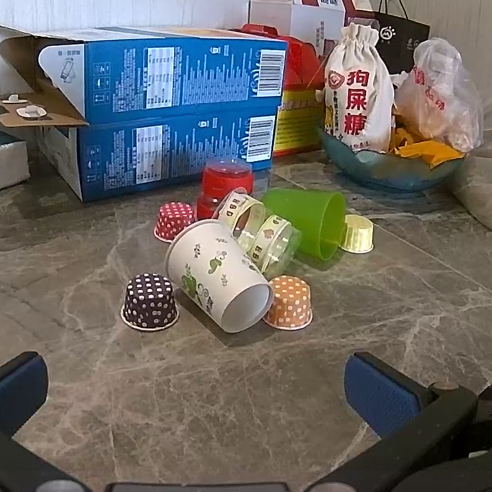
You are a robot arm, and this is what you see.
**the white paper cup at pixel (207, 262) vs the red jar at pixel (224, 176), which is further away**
red jar

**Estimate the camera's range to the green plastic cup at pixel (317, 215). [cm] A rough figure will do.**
45

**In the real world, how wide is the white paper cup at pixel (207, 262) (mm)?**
56

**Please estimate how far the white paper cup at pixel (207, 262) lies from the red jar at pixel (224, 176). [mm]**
153

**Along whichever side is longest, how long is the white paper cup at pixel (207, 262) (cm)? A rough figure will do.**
10

